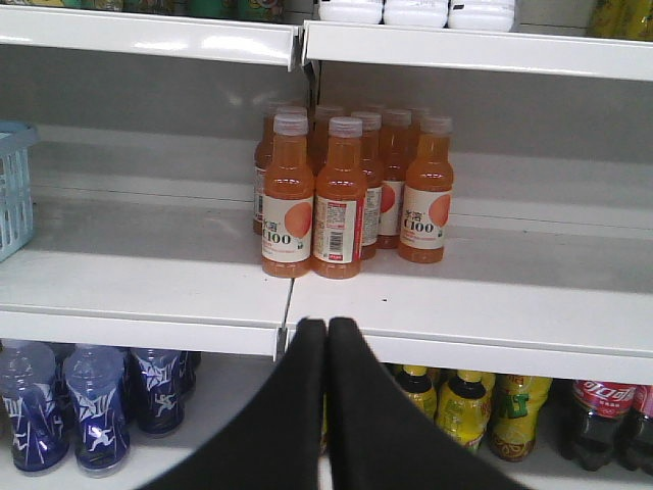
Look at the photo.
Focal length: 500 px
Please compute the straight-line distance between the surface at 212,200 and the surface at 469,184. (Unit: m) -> 0.424m
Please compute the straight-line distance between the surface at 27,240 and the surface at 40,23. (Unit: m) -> 0.344m
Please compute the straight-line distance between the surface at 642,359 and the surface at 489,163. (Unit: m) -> 0.379m
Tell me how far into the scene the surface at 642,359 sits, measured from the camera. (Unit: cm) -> 52.5cm
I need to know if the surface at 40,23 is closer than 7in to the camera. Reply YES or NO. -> NO
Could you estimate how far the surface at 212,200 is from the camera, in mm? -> 845mm
